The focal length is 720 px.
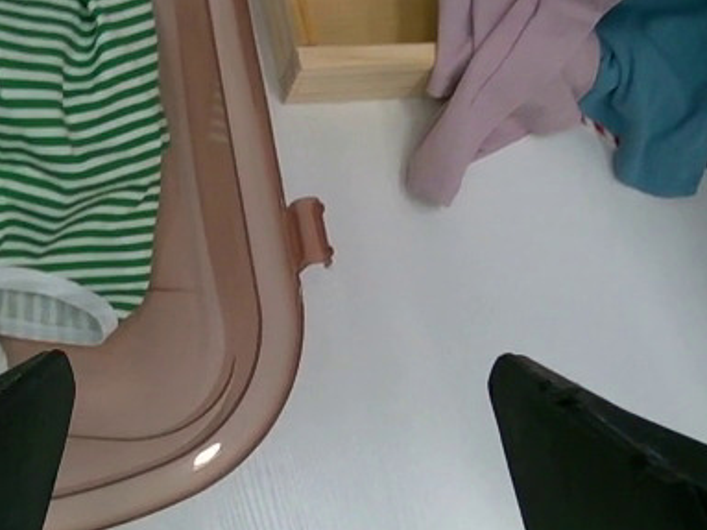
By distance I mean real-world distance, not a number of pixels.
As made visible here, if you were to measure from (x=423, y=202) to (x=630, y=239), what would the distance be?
177 millimetres

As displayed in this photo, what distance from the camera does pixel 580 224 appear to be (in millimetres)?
576

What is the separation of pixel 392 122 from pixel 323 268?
132 millimetres

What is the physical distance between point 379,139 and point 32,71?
10.17 inches

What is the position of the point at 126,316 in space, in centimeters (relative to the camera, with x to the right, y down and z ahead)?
(-13.5, 3.1, 41.8)

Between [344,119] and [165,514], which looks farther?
[344,119]

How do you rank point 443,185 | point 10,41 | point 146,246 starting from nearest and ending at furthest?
point 10,41 < point 146,246 < point 443,185

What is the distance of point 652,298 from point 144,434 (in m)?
0.400

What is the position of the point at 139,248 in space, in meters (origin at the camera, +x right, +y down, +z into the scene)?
(-0.129, -0.010, 0.425)

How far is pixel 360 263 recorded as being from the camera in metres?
0.505

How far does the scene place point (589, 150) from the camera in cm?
60.2

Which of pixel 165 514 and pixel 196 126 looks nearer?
pixel 165 514

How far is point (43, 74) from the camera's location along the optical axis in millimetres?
364

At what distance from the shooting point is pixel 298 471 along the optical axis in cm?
44.8

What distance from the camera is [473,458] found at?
488 millimetres

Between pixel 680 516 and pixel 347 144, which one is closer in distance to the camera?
pixel 680 516

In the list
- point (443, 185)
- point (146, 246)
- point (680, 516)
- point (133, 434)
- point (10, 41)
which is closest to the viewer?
point (680, 516)

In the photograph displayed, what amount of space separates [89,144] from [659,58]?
42.7 cm

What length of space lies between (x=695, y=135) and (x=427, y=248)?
24.3 cm

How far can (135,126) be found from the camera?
1.362 ft

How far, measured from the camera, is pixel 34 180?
376 mm

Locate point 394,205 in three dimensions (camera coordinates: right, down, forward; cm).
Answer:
(2.9, -4.3, 52.7)

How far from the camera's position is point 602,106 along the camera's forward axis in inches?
22.97
